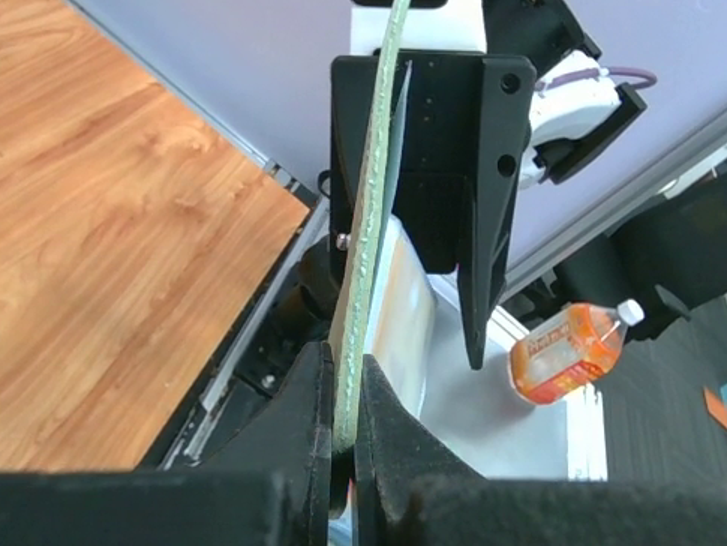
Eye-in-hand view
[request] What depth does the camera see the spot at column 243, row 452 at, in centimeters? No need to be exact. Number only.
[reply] 8
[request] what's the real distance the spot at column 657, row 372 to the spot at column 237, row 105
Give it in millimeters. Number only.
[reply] 3070
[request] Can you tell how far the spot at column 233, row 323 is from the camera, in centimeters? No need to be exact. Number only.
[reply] 68
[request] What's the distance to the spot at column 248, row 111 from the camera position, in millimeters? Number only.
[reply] 931
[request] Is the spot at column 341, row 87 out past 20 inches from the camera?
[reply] no
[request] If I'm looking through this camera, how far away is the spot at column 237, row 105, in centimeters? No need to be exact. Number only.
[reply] 93
